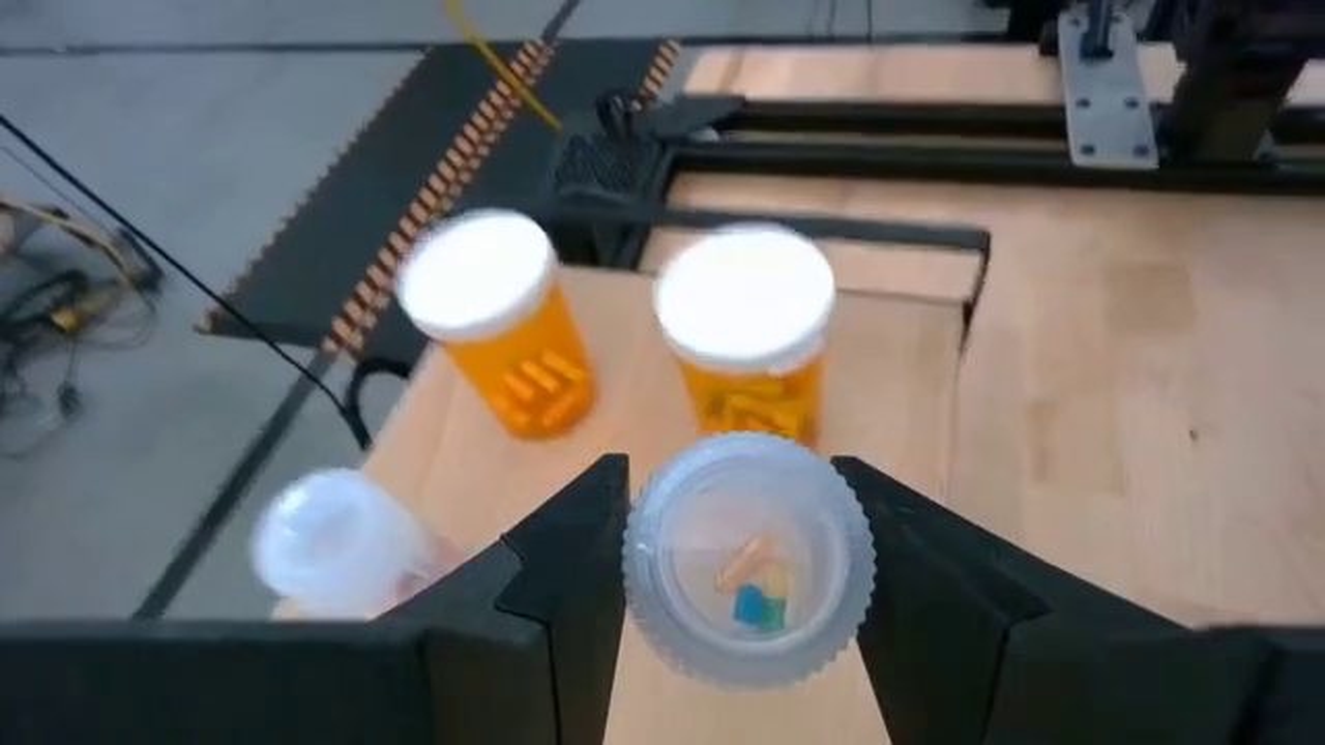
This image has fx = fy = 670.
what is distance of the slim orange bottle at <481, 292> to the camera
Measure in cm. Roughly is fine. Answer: The camera is 18 cm from the slim orange bottle at <481, 292>.
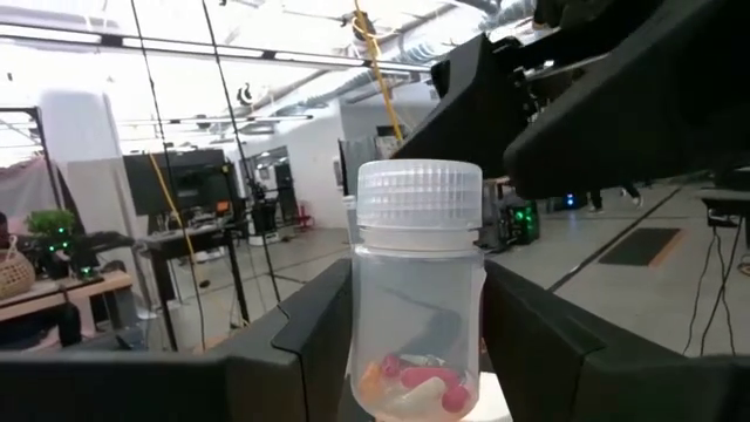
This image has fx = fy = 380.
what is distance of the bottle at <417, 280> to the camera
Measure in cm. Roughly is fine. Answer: The camera is 9 cm from the bottle at <417, 280>.
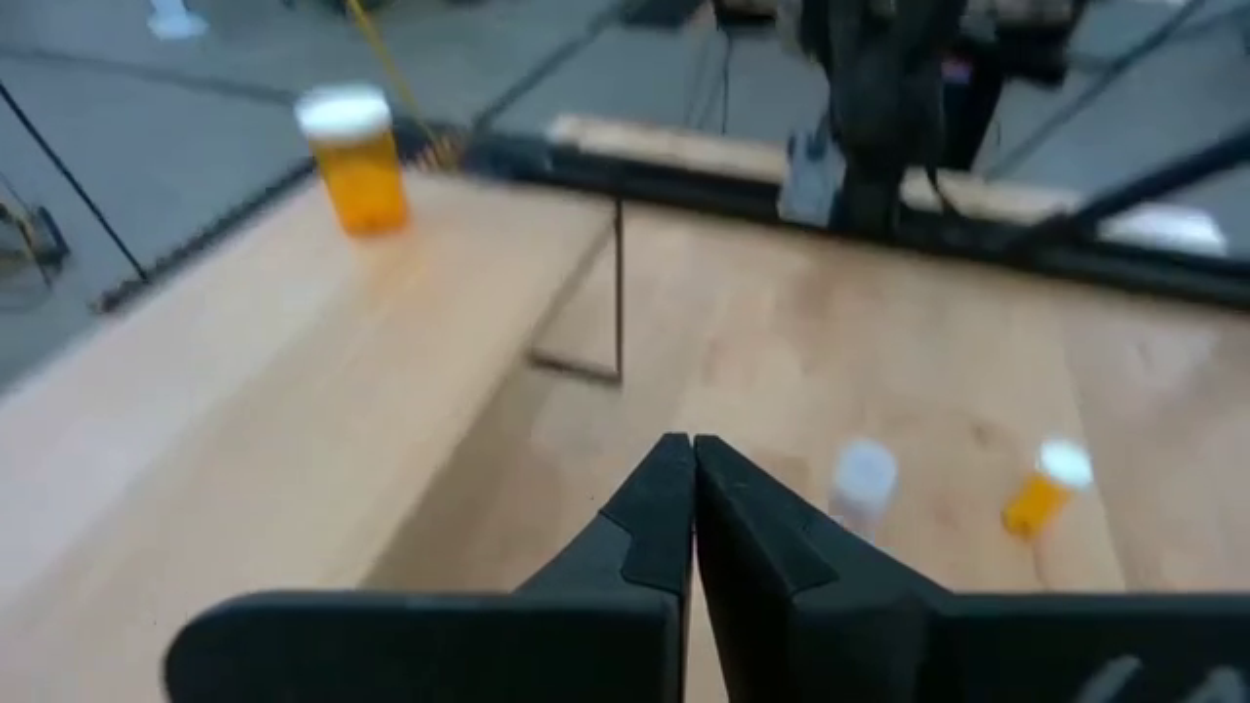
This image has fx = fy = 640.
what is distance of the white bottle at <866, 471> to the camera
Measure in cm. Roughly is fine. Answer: The camera is 35 cm from the white bottle at <866, 471>.
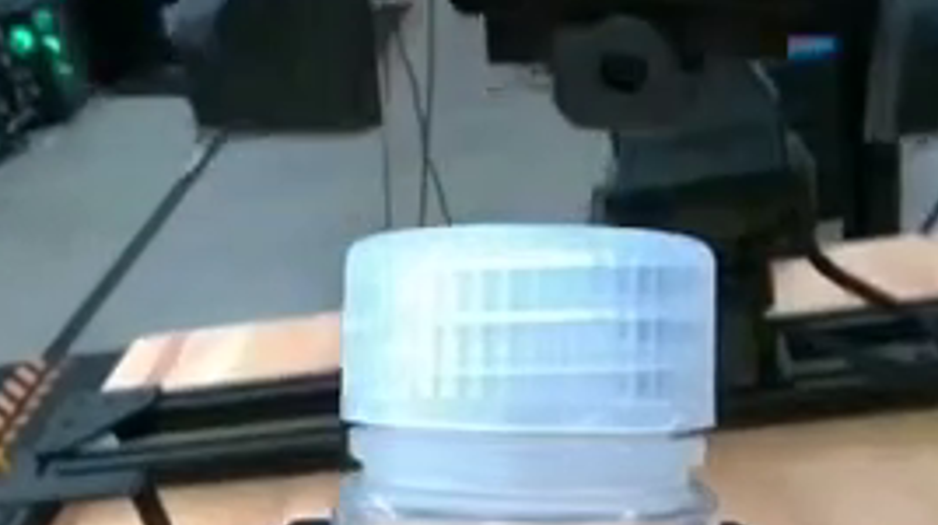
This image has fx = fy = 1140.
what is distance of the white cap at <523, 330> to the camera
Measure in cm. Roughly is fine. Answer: The camera is 9 cm from the white cap at <523, 330>.
